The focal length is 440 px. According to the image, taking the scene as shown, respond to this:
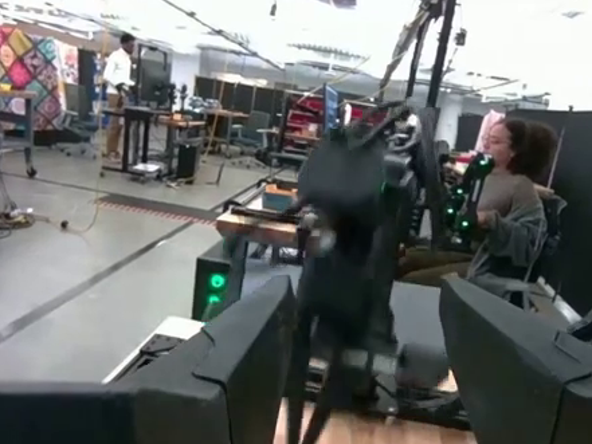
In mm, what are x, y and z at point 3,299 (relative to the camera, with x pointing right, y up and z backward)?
(-1715, -459, -2690)

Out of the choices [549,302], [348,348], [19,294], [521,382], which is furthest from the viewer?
[549,302]

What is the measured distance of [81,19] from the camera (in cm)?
541.9

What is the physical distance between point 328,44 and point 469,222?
412.6 centimetres

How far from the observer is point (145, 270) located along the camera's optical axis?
3359 mm

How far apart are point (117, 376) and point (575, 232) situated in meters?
3.771

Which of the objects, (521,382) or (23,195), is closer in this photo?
(521,382)

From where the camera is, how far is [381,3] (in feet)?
16.388

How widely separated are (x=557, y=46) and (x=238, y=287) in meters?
4.505

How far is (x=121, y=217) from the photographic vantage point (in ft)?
14.824

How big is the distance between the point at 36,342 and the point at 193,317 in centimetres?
78.0

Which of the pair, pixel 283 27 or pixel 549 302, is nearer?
pixel 549 302

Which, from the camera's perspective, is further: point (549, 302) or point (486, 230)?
point (549, 302)

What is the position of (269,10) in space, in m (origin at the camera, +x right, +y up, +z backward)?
(-0.315, 2.564, -5.287)

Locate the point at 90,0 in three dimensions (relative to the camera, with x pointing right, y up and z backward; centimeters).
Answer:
(-242.0, 262.6, -533.9)

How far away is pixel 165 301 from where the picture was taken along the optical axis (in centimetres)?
294.4

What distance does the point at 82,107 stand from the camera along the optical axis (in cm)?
576.2

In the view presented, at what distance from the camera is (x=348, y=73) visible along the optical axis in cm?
530.0

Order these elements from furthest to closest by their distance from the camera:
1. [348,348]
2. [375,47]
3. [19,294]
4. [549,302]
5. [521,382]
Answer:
1. [375,47]
2. [549,302]
3. [19,294]
4. [348,348]
5. [521,382]

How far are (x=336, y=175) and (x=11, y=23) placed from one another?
6.267 meters

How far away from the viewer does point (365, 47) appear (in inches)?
207.10

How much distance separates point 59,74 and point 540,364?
6.424m

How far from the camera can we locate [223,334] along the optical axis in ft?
0.243
